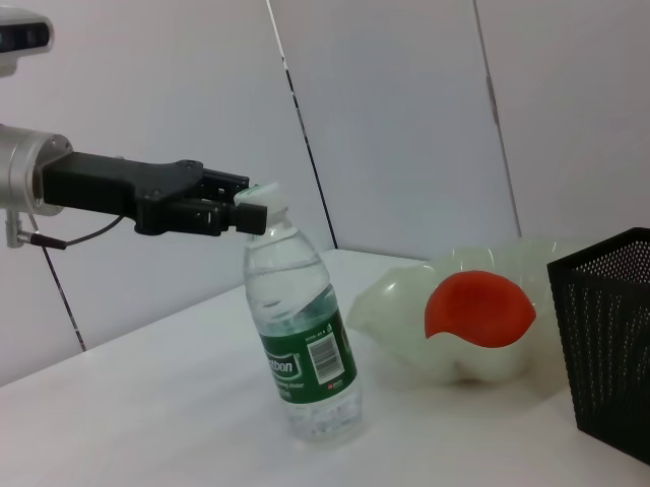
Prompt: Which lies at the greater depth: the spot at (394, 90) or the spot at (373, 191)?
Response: the spot at (373, 191)

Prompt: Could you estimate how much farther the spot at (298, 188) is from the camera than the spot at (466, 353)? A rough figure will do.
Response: 21in

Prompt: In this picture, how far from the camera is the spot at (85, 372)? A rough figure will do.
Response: 29in

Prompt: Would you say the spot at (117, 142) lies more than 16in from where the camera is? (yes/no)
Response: yes

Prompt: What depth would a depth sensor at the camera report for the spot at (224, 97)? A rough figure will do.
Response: 35in

